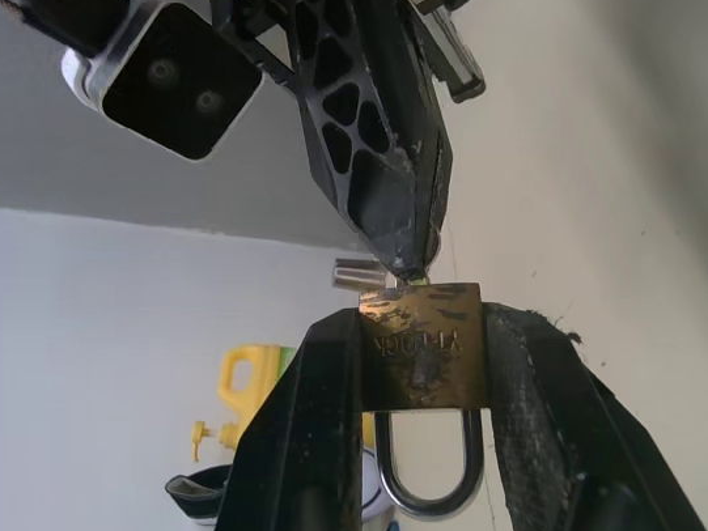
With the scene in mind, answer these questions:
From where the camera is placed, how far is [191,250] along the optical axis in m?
0.86

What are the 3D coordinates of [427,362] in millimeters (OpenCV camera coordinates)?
(13, 17, 91)

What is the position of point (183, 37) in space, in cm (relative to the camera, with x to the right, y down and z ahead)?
(-4.9, -6.6, 15.2)

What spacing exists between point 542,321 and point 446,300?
18 millimetres

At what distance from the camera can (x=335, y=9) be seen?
10.2 centimetres

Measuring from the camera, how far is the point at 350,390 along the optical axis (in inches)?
2.80

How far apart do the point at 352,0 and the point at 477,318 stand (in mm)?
65

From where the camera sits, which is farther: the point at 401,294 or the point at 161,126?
the point at 161,126

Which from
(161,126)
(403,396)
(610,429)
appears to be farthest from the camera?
(161,126)

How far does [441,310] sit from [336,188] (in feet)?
0.10

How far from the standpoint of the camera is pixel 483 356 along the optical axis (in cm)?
9.0

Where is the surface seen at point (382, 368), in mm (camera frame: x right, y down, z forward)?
(5, 18, 92)

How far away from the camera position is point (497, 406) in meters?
0.09

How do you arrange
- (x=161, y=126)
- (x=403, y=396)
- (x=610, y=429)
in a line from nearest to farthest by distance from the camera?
(x=610, y=429) → (x=403, y=396) → (x=161, y=126)

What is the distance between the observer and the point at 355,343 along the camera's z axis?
0.09 m

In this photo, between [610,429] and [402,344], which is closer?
[610,429]

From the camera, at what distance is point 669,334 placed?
19.3cm

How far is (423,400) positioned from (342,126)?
0.05 m

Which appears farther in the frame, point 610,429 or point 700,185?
point 700,185

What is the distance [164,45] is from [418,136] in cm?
9.6

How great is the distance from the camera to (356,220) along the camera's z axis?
10.1 centimetres

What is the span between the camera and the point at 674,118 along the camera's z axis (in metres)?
0.20

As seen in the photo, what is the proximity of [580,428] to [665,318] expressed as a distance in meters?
0.16
